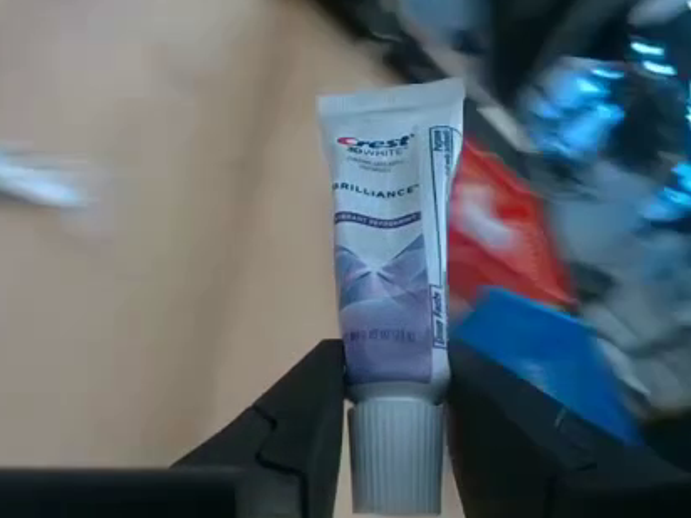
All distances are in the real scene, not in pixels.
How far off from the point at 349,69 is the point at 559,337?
10.80 inches

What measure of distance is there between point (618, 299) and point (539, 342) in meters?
3.162

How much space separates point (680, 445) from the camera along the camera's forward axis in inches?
83.04

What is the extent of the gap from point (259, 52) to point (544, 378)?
0.320m

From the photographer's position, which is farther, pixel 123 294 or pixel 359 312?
pixel 123 294

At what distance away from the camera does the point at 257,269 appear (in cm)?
26.9

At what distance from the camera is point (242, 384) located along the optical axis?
230 millimetres

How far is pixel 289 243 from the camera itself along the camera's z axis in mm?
296

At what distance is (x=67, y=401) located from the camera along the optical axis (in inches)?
6.95

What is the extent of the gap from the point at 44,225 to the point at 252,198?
0.365 ft

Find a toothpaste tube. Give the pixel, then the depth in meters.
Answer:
[391, 250], 0.106 meters

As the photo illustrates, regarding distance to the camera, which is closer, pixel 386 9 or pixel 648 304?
pixel 386 9

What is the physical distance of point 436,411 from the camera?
0.326ft

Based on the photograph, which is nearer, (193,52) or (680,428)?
(193,52)

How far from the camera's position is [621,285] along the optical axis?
3.203 meters

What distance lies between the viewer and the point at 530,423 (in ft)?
0.229

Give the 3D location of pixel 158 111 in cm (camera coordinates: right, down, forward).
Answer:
(-9.2, -7.2, 26.9)

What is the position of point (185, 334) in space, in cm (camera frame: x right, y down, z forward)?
(-6.5, 3.1, 22.1)
